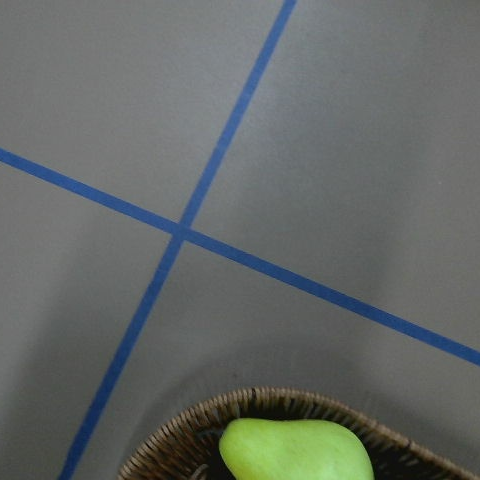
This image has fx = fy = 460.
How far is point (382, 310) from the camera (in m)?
0.343
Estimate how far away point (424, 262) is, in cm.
35.1
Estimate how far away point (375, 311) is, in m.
0.343
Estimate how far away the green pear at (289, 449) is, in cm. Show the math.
Physical size ≈ 8.4 cm
Edge pixels: (219, 449), (365, 449)
Size in pixels = 365 - 219 = 146 px
Distance from the camera = focal length · physical size / size in pixels = 460 · 8.4 / 146 = 26.5 cm
